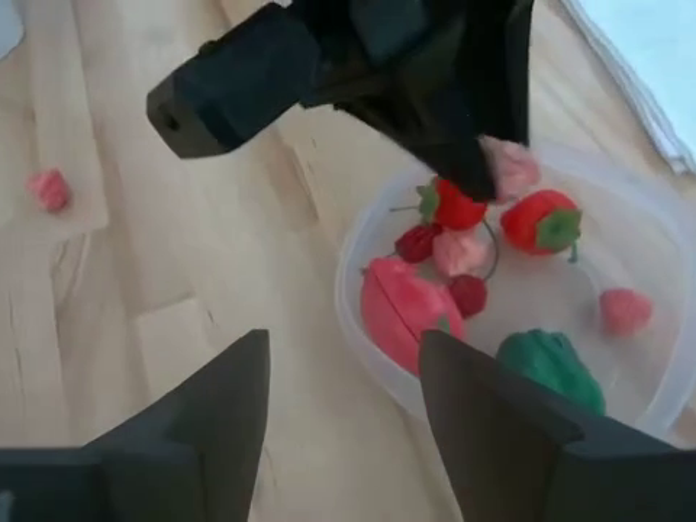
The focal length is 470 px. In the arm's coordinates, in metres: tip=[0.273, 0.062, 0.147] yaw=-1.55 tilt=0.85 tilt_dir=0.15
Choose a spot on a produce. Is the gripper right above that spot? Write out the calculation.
Produce: at (537, 354)
Where the gripper would land: (372, 436)
Offset right in the image ≈ 0.081 m
Offset up in the image ≈ 0.029 m
Image right, in the arm's axes = (cos(yaw), sin(yaw)) = (cos(-1.55), sin(-1.55)) = (0.021, -1.000)
Image up, in the arm's axes = (-sin(yaw), cos(yaw)) = (1.000, 0.021)
Move = offset right × image right + offset up × image up = 0.081 × (0.021, -1.000) + 0.029 × (1.000, 0.021) = (0.031, -0.080) m
Target = tip + move = (0.273, 0.062) + (0.031, -0.080) = (0.304, -0.018) m
Distance to move = √(0.031² + (-0.080)²) = 0.086 m
Lined up (within 0.02 m)? 0.086 ≥ 0.02, so no
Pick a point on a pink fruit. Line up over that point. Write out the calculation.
Pink fruit: at (624, 303)
Where the gripper would land: (372, 436)
Offset right in the image ≈ 0.137 m
Offset up in the image ≈ 0.061 m
Image right, in the arm's axes = (cos(yaw), sin(yaw)) = (cos(-1.55), sin(-1.55)) = (0.021, -1.000)
Image up, in the arm's axes = (-sin(yaw), cos(yaw)) = (1.000, 0.021)
Move = offset right × image right + offset up × image up = 0.137 × (0.021, -1.000) + 0.061 × (1.000, 0.021) = (0.064, -0.136) m
Target = tip + move = (0.273, 0.062) + (0.064, -0.136) = (0.337, -0.074) m
Distance to move = √(0.064² + (-0.136)²) = 0.150 m
Already lined up (within 0.02 m)? 0.150 ≥ 0.02, so no
